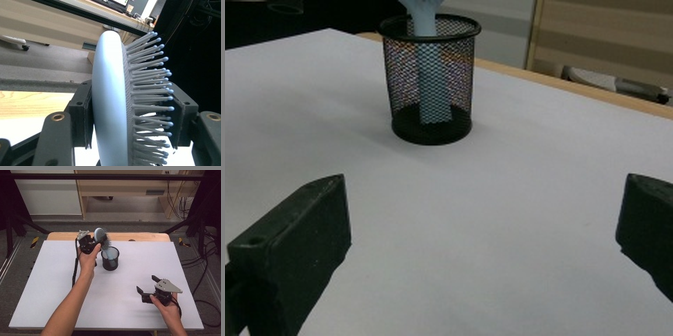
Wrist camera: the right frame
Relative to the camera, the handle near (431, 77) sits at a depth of 25.7 cm.
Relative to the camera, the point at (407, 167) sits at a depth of 26.3 cm.
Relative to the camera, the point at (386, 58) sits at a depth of 26.5 cm.
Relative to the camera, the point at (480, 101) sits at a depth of 36.8 cm.
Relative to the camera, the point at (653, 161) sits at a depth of 27.4 cm.
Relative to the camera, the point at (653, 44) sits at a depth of 115.3 cm.
